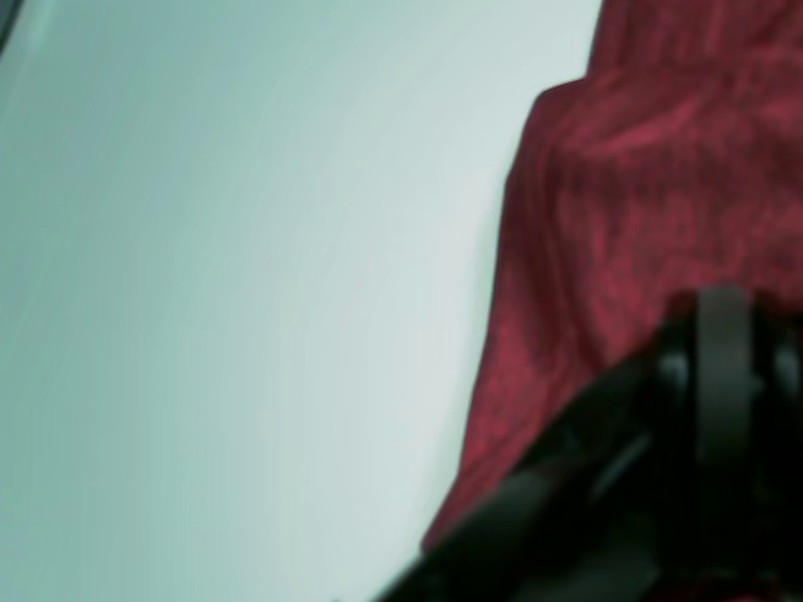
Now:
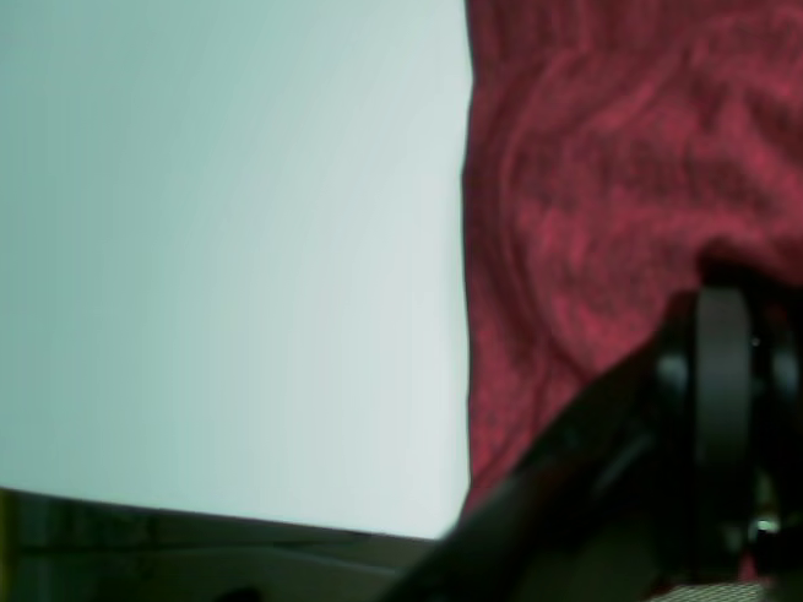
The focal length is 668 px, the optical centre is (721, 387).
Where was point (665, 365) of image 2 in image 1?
on the gripper
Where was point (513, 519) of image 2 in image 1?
on the gripper
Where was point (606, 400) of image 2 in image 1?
on the gripper
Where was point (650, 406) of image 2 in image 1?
on the gripper
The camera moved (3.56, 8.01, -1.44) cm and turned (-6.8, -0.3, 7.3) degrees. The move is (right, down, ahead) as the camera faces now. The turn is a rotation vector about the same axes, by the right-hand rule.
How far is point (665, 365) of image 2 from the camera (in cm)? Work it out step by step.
In image 1: it moves with the camera, so can't triangulate
Depth ≈ 9.5 cm
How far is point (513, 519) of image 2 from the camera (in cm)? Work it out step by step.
In image 1: it moves with the camera, so can't triangulate
Depth ≈ 7.0 cm
